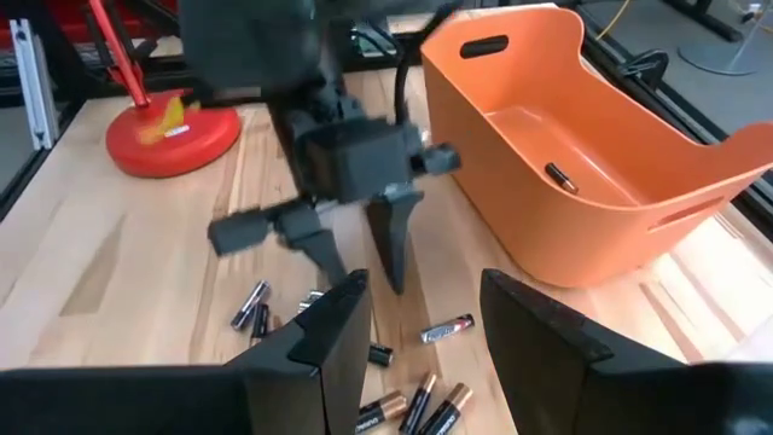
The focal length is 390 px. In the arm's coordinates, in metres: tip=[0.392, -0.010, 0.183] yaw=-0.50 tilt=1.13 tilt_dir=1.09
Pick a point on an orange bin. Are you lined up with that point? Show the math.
Orange bin: pixel (527, 112)
Spot straight below the gripper: below the image
Gap right in the image ≈ 0.142 m
Gap up in the image ≈ 0.355 m
Image right, in the arm's axes = (cos(yaw), sin(yaw)) = (cos(-0.50), sin(-0.50)) = (0.878, -0.479)
Image up, in the arm's axes = (-sin(yaw), cos(yaw)) = (0.479, 0.878)
Move = gap right × image right + gap up × image up = 0.142 × (0.878, -0.479) + 0.355 × (0.479, 0.878) = (0.295, 0.244) m
Goal = tip + move = (0.392, -0.010) + (0.295, 0.244) = (0.687, 0.234) m
Length of the move = √(0.295² + 0.244²) = 0.383 m
Lined up (within 0.02 m)? 0.383 ≥ 0.02, so no
